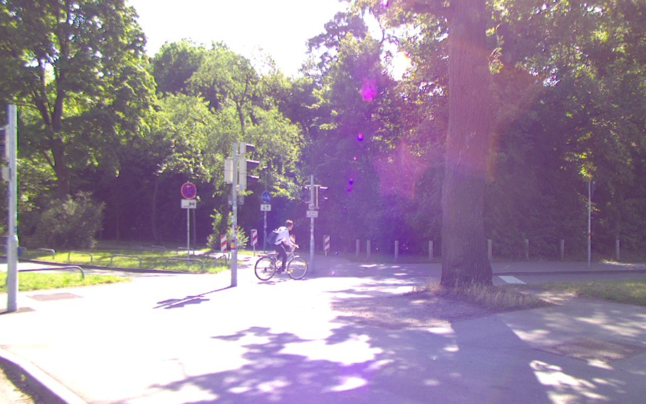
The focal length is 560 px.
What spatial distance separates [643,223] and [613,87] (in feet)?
33.5

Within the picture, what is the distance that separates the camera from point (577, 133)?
2363 centimetres

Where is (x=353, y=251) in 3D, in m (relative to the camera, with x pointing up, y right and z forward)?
(-2.67, 1.76, 31.48)

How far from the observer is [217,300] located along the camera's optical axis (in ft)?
35.1

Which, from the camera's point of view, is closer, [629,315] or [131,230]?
[629,315]

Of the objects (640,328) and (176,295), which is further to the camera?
(176,295)

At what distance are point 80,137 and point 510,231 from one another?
24.3m

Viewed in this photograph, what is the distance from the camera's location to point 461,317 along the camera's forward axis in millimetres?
8512

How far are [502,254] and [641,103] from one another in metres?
8.11

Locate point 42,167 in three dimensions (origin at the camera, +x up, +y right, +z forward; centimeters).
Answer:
(223, -1942, 3981)

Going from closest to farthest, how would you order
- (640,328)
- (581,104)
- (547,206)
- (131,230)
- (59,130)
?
(640,328) → (581,104) → (547,206) → (59,130) → (131,230)

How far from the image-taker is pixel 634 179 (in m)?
27.5

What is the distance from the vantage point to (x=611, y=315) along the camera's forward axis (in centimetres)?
874

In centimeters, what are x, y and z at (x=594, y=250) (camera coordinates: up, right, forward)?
(-214, 1237, 2528)

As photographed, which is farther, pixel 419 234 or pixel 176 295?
pixel 419 234

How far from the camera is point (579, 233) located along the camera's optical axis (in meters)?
25.0

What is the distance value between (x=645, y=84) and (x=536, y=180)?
592cm

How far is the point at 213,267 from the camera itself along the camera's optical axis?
21159 mm

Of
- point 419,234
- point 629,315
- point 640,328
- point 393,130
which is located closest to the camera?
point 640,328

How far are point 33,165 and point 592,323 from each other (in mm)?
39531

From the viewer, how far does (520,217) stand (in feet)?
84.2

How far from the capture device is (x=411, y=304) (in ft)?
32.2

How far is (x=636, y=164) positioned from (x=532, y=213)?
17.1 feet
